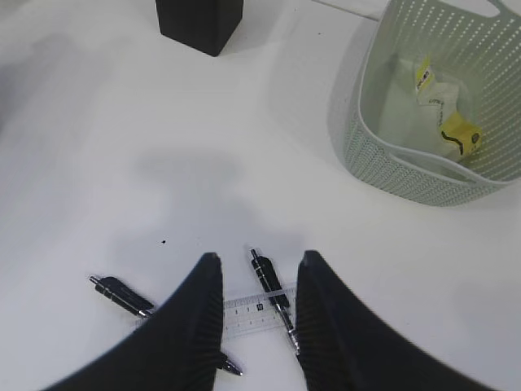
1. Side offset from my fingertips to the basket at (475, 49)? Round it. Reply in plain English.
Approximately 0.25 metres right.
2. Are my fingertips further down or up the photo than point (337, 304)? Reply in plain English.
The fingertips are further up in the photo.
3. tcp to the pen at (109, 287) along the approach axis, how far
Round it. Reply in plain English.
Close to 0.17 metres.
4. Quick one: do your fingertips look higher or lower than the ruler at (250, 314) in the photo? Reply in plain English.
In the photo, the fingertips appear higher than the ruler at (250, 314).
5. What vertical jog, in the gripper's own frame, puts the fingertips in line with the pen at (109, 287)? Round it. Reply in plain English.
In the tool frame, the vertical correction needed to align with the pen at (109, 287) is 0.14 metres down.
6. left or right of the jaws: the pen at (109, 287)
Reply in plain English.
From what I can see, left.
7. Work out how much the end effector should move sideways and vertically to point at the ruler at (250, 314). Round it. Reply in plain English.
Needs 0.00 metres left and 0.17 metres down to point at the ruler at (250, 314).
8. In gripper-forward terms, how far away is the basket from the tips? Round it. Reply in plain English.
Around 0.36 metres forward.
